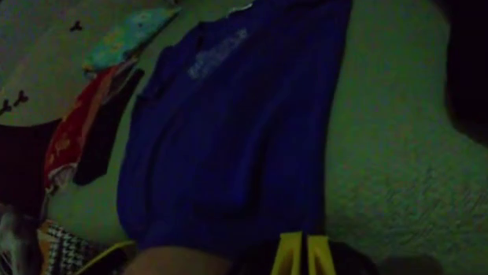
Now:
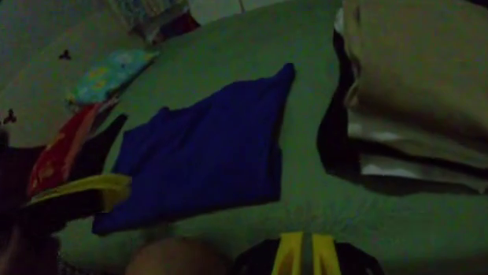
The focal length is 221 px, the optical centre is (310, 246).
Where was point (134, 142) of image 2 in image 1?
[148, 97]
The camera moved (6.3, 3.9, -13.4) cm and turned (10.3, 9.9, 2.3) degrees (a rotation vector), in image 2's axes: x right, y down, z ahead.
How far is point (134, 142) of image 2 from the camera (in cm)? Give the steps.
In image 1: (148, 97)
Lens distortion: too large to triangulate
Depth ~ 45.3 cm
